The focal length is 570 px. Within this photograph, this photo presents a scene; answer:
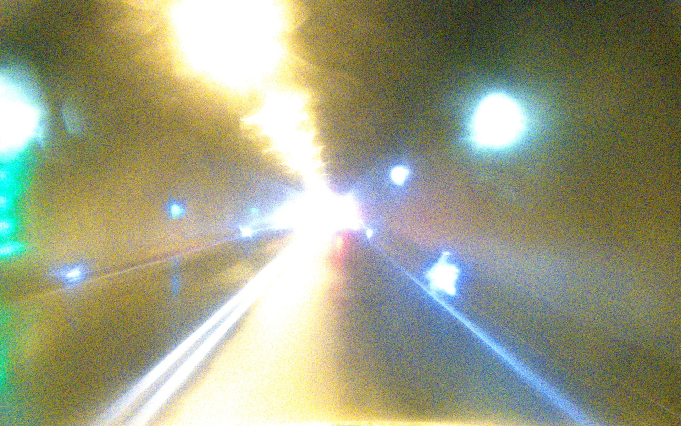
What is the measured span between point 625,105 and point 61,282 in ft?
33.0

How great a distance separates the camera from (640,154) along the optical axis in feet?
22.8

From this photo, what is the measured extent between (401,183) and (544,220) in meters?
20.2

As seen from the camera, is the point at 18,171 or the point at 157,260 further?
the point at 157,260

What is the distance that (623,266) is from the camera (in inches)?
278

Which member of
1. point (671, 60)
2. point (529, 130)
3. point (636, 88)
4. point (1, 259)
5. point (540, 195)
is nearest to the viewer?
point (671, 60)

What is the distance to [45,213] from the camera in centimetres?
1352

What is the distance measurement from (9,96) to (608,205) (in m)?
11.2

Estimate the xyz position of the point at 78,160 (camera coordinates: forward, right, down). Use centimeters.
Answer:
(1515, -707, -122)

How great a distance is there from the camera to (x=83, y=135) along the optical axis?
15.3 meters

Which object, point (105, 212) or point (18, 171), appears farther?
point (105, 212)

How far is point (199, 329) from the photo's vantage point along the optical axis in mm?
7308

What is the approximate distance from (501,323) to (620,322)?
1406 mm

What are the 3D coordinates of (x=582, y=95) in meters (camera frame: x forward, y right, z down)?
(8.23, 3.40, -1.56)

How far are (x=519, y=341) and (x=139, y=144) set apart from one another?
15934 millimetres

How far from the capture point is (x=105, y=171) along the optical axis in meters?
17.1

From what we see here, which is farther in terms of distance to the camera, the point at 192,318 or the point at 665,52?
the point at 192,318

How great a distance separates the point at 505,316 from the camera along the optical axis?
7.42 m

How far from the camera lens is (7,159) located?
11644 millimetres

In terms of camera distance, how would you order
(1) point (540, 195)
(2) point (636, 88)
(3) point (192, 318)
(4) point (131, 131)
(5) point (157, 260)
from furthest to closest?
(4) point (131, 131) → (5) point (157, 260) → (1) point (540, 195) → (3) point (192, 318) → (2) point (636, 88)

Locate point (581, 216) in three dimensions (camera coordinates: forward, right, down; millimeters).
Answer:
(8291, 3407, 100)

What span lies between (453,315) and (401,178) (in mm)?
20224

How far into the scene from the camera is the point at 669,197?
244 inches
